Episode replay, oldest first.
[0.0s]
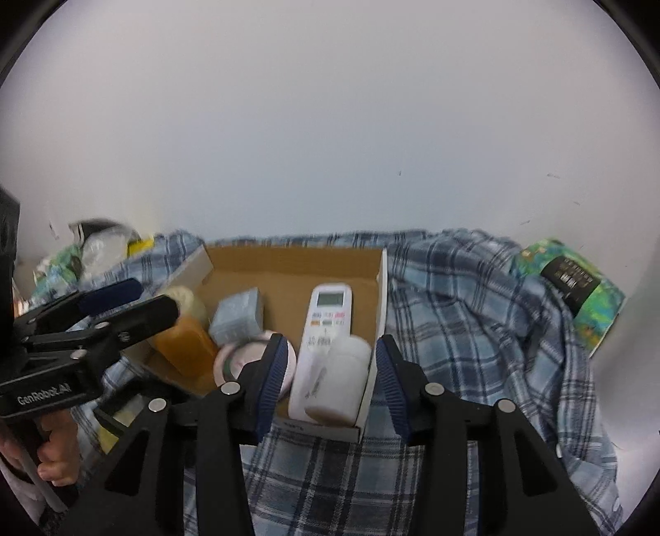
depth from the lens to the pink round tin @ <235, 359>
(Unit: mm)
195 millimetres

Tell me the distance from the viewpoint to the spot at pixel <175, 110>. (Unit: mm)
276 millimetres

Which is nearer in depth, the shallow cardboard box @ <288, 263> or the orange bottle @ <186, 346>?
the orange bottle

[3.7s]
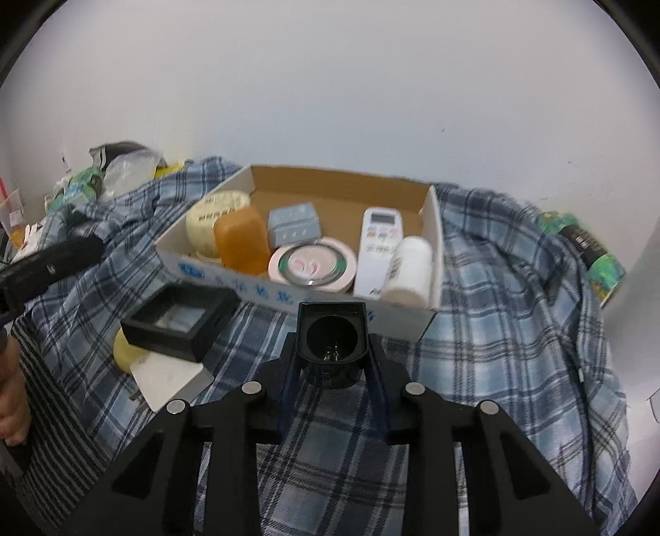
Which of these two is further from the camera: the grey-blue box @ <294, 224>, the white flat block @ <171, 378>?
the grey-blue box

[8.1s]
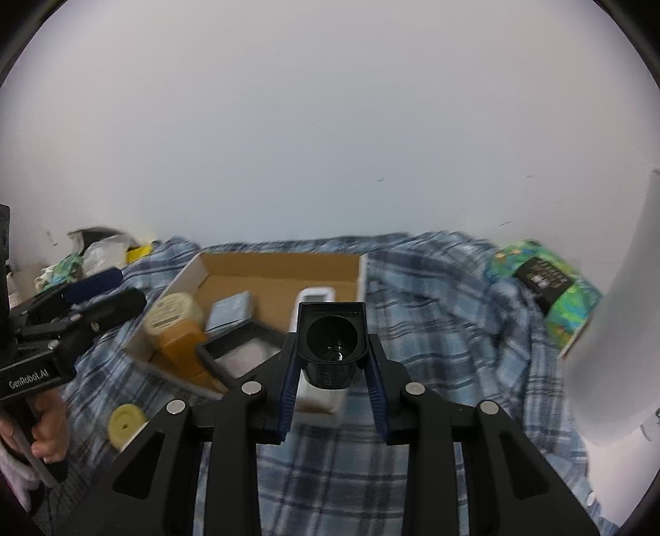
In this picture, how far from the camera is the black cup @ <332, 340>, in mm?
118 millimetres

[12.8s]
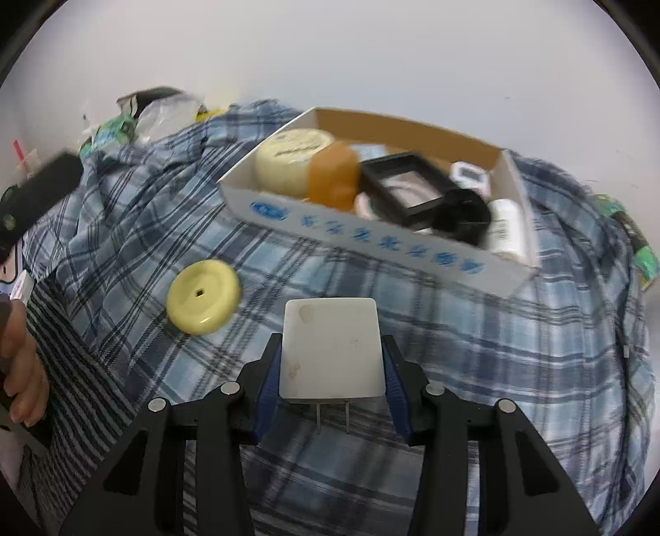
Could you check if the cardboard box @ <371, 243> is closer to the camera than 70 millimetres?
no

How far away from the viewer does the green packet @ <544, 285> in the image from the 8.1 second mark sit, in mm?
184 millimetres

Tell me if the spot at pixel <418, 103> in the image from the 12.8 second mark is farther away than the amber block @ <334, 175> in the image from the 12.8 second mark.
yes

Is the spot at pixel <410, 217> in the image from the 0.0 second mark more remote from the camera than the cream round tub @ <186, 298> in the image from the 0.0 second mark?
yes

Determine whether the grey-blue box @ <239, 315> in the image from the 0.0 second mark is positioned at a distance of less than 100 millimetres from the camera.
no

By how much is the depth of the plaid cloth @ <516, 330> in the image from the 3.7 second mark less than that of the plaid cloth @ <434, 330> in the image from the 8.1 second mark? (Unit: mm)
64 millimetres

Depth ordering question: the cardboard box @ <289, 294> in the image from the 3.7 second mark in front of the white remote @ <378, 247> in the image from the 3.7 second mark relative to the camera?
yes

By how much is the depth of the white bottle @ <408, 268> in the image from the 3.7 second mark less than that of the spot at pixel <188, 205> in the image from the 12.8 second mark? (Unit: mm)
79 millimetres

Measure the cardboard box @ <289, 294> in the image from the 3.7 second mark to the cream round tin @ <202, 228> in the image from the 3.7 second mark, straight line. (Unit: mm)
102 millimetres

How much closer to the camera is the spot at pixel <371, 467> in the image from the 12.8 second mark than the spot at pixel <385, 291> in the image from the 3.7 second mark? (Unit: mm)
52 millimetres

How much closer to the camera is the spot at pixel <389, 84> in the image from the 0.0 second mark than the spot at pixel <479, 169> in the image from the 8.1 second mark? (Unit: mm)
57 millimetres

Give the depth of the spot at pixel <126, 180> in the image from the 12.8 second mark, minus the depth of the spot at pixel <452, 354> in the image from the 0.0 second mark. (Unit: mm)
46 millimetres

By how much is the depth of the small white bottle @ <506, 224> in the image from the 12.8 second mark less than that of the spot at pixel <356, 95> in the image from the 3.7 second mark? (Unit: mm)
159 millimetres

